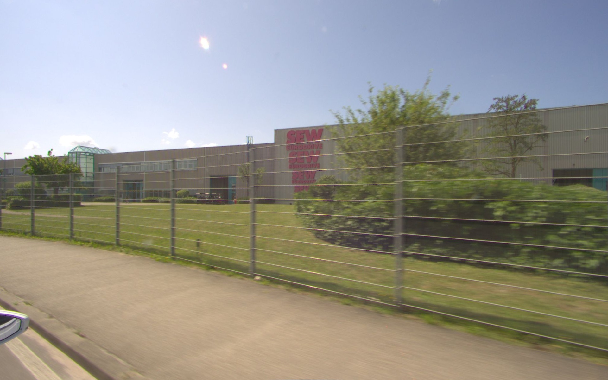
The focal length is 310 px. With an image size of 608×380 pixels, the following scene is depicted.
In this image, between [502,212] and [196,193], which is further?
[196,193]

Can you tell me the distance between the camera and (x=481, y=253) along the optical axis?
5008 millimetres

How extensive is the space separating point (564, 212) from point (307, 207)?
520 cm

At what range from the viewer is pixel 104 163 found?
68.2 meters

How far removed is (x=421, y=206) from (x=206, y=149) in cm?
5732

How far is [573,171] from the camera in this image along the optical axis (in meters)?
44.2

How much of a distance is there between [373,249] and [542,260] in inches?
105

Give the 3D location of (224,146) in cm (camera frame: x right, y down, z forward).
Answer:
(-1446, -867, 5667)

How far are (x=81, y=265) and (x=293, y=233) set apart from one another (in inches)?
184

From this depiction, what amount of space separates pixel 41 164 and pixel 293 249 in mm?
35862

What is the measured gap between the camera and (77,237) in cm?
940

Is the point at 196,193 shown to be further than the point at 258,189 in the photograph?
Yes

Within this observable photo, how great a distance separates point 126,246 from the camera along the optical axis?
787 cm

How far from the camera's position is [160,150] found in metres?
62.4

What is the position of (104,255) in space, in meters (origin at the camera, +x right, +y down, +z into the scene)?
(-4.72, 1.35, 7.34)

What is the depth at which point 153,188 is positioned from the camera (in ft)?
23.4

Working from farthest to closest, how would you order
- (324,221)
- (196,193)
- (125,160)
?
(125,160), (324,221), (196,193)

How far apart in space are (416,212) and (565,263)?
212 centimetres

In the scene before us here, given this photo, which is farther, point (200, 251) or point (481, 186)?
point (200, 251)

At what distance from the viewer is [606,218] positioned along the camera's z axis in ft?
14.6

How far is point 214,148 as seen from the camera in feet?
189

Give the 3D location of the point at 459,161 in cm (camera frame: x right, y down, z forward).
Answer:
(555, -116, 1112)

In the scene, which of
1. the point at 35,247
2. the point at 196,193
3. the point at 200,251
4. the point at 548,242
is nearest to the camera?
the point at 548,242
